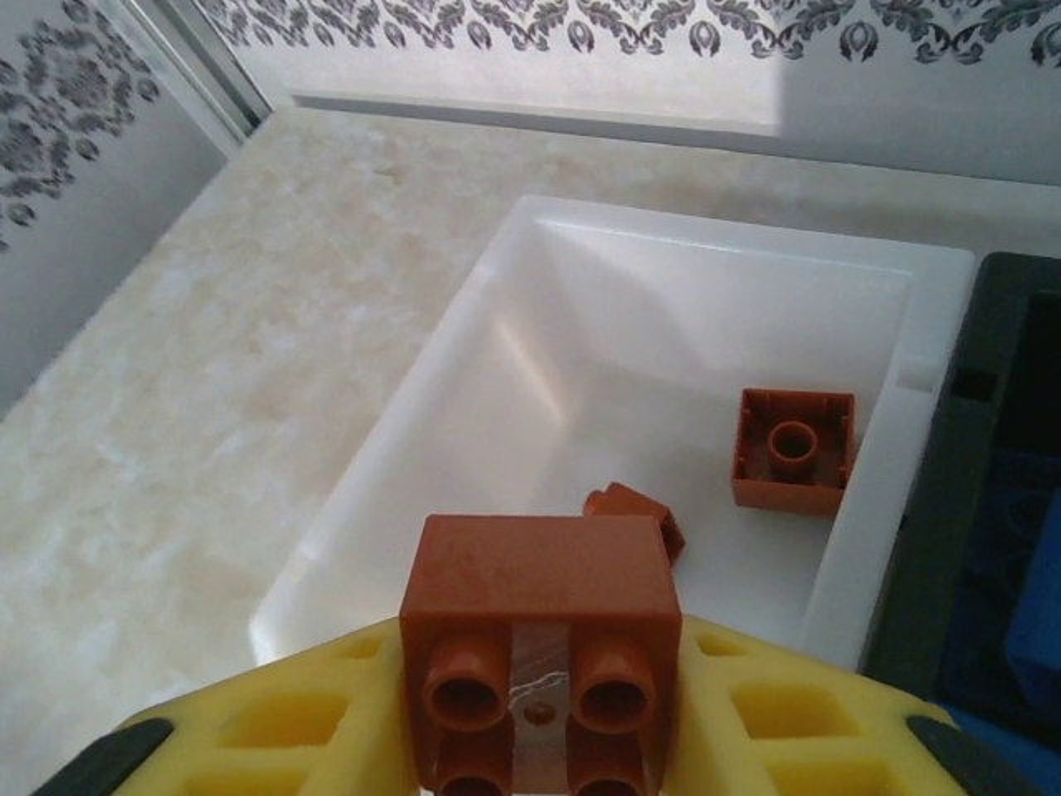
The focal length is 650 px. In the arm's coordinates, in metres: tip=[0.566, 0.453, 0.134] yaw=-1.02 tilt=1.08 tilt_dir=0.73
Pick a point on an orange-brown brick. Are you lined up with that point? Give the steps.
Orange-brown brick: pixel (539, 597)
Where the gripper would land if lowered vertically: (535, 651)
Error right in the image ≈ 0.007 m
Error up in the image ≈ 0.000 m
Image right, in the arm's axes = (cos(yaw), sin(yaw)) = (cos(-1.02), sin(-1.02)) = (0.523, -0.852)
Image up, in the arm's axes = (-sin(yaw), cos(yaw)) = (0.852, 0.523)
Move = error right × image right + error up × image up = 0.007 × (0.523, -0.852) + 0.000 × (0.852, 0.523) = (0.004, -0.006) m
New position = tip + move = (0.566, 0.453) + (0.004, -0.006) = (0.570, 0.447) m
Length of the move = √(0.004² + (-0.006)²) = 0.007 m
Lined up (within 0.02 m)? 0.007 < 0.02, so yes
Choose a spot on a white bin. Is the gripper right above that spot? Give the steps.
White bin: pixel (415, 390)
Where the gripper would land if lowered vertically: (535, 651)
Error right in the image ≈ -0.043 m
Error up in the image ≈ 0.078 m
Image right, in the arm's axes = (cos(yaw), sin(yaw)) = (cos(-1.02), sin(-1.02)) = (0.523, -0.852)
Image up, in the arm's axes = (-sin(yaw), cos(yaw)) = (0.852, 0.523)
Move = error right × image right + error up × image up = -0.043 × (0.523, -0.852) + 0.078 × (0.852, 0.523) = (0.044, 0.077) m
New position = tip + move = (0.566, 0.453) + (0.044, 0.077) = (0.610, 0.530) m
Length of the move = √(0.044² + 0.077²) = 0.089 m
Lined up (within 0.02 m)? 0.089 ≥ 0.02, so no
